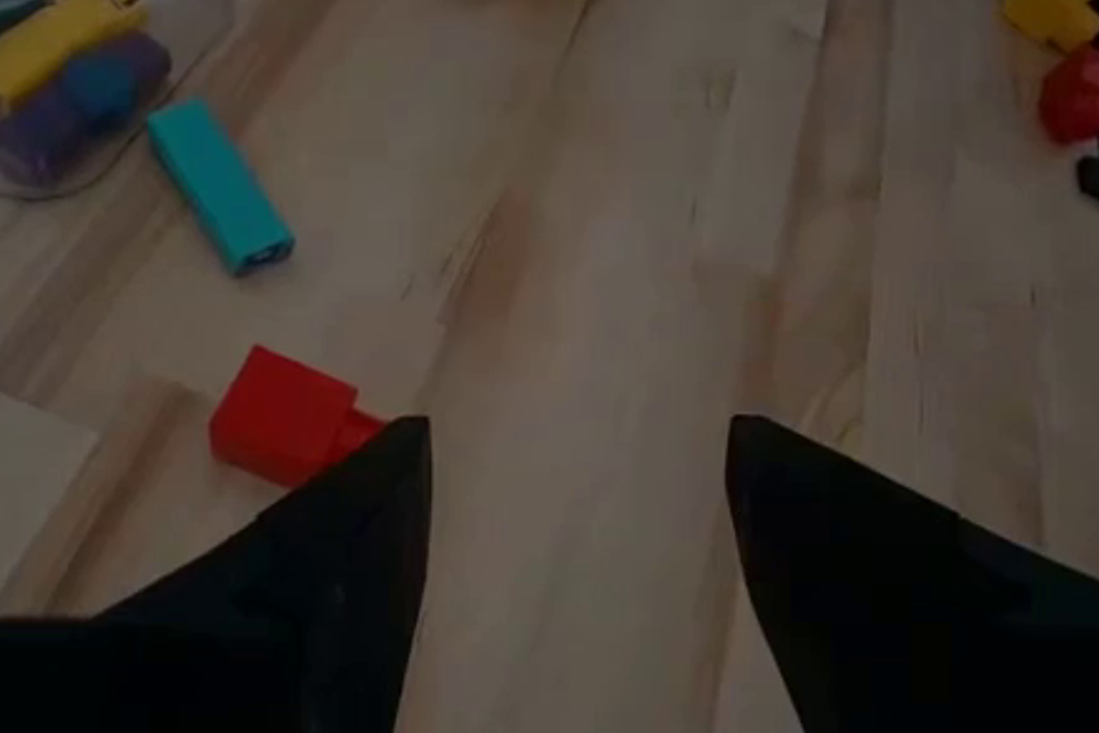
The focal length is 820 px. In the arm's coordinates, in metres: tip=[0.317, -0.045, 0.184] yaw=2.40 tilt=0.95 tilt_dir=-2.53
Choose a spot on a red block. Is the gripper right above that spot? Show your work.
Red block: pixel (279, 412)
Where the gripper would land: (379, 679)
Offset right in the image ≈ -0.044 m
Offset up in the image ≈ 0.072 m
Image right, in the arm's axes = (cos(yaw), sin(yaw)) = (cos(2.40), sin(2.40)) = (-0.737, 0.675)
Image up, in the arm's axes = (-sin(yaw), cos(yaw)) = (-0.675, -0.737)
Move = offset right × image right + offset up × image up = -0.044 × (-0.737, 0.675) + 0.072 × (-0.675, -0.737) = (-0.016, -0.083) m
New position = tip + move = (0.317, -0.045) + (-0.016, -0.083) = (0.301, -0.128) m
Distance to move = √((-0.016)² + (-0.083)²) = 0.085 m
Lined up (within 0.02 m)? 0.085 ≥ 0.02, so no
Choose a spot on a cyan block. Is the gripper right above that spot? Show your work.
Cyan block: pixel (222, 189)
Where the gripper would land: (379, 679)
Offset right in the image ≈ -0.080 m
Offset up in the image ≈ 0.168 m
Image right, in the arm's axes = (cos(yaw), sin(yaw)) = (cos(2.40), sin(2.40)) = (-0.737, 0.675)
Image up, in the arm's axes = (-sin(yaw), cos(yaw)) = (-0.675, -0.737)
Move = offset right × image right + offset up × image up = -0.080 × (-0.737, 0.675) + 0.168 × (-0.675, -0.737) = (-0.054, -0.178) m
New position = tip + move = (0.317, -0.045) + (-0.054, -0.178) = (0.263, -0.223) m
Distance to move = √((-0.054)² + (-0.178)²) = 0.186 m
Lined up (within 0.02 m)? 0.186 ≥ 0.02, so no
